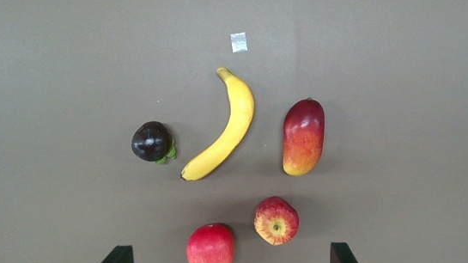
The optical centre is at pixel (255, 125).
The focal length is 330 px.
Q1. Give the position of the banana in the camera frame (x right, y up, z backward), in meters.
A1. (-0.075, -0.056, -0.525)

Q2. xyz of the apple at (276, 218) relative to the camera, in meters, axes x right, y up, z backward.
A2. (0.032, -0.140, -0.503)

